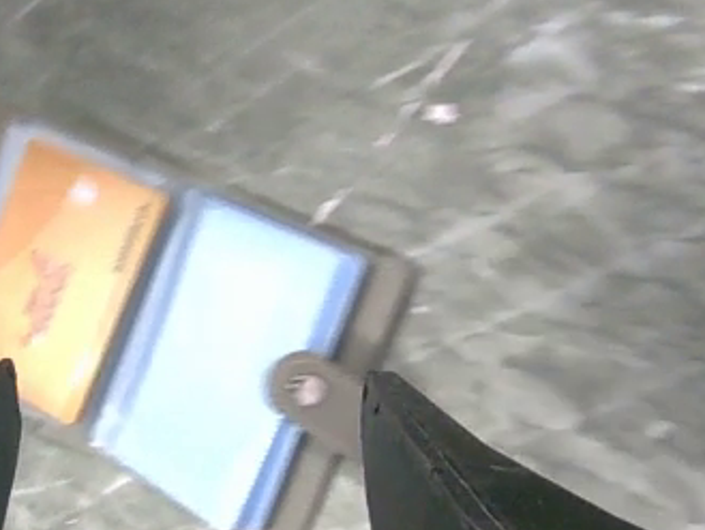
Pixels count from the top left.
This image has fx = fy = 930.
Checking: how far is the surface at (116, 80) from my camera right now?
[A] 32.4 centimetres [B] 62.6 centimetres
[A] 32.4 centimetres

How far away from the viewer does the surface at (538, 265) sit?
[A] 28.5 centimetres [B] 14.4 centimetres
[A] 28.5 centimetres

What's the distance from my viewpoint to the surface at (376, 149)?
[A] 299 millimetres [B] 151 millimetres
[A] 299 millimetres

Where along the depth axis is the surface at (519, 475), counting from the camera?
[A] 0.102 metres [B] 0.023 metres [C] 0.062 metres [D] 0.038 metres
[A] 0.102 metres

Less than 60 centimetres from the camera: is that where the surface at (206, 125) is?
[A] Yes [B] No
[A] Yes

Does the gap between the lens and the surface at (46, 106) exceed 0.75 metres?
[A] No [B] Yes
[A] No

